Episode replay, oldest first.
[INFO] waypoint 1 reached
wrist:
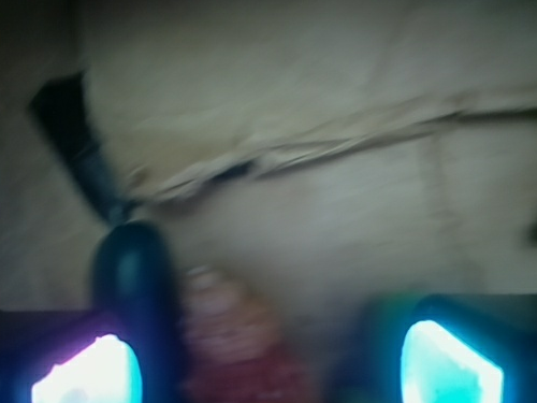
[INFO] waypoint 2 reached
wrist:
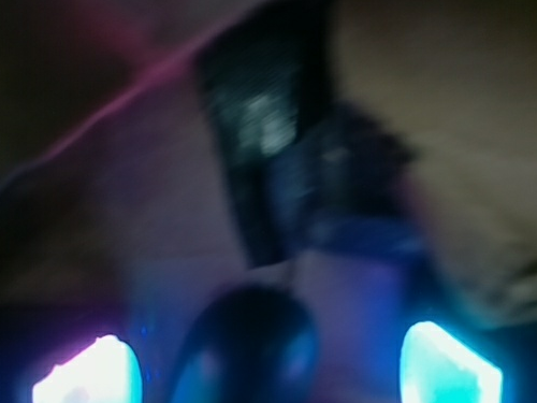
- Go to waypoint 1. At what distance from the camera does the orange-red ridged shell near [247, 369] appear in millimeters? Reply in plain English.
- 84 millimetres or so.
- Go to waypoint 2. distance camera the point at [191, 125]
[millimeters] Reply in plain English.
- Its depth is about 69 millimetres.
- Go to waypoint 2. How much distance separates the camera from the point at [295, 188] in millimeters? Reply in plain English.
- Approximately 67 millimetres.
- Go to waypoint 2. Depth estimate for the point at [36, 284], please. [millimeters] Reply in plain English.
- About 74 millimetres from the camera.
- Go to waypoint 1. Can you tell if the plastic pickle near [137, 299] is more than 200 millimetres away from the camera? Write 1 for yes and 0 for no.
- 0
